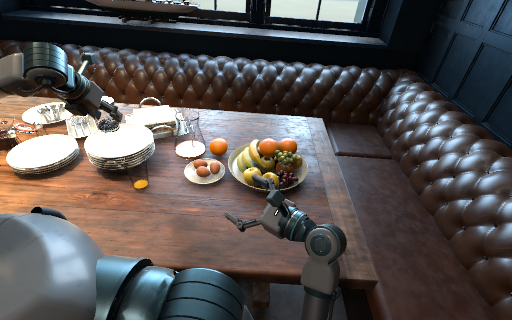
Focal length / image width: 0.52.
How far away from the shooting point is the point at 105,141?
1081 mm

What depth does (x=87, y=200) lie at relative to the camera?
36.25 inches

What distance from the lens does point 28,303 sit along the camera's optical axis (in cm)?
23.8

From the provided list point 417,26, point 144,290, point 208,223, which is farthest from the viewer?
point 417,26

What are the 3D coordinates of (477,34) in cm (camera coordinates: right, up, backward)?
(119.7, 67.8, -147.5)

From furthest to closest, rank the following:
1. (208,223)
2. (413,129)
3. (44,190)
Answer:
(413,129) → (44,190) → (208,223)

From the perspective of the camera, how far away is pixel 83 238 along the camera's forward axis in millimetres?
342

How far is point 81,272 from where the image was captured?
28.7 centimetres

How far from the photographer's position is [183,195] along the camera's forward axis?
97.0 centimetres

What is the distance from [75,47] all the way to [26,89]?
180.7cm

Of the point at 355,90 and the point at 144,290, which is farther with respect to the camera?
the point at 355,90

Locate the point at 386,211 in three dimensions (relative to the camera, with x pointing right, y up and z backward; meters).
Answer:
(0.640, -0.252, -1.338)

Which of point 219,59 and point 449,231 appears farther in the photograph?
point 219,59

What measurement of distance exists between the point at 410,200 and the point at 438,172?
193 millimetres

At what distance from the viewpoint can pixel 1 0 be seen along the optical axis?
75.07 inches

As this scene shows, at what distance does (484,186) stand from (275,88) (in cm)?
129.4

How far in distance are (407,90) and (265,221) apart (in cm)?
173.0

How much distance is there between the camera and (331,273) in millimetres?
488

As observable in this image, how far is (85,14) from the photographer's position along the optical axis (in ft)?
6.827

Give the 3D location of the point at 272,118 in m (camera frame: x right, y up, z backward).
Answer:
(0.089, 0.225, -1.479)

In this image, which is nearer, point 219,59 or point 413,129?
point 413,129

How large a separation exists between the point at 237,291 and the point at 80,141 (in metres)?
1.160

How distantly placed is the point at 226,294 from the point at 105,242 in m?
0.635
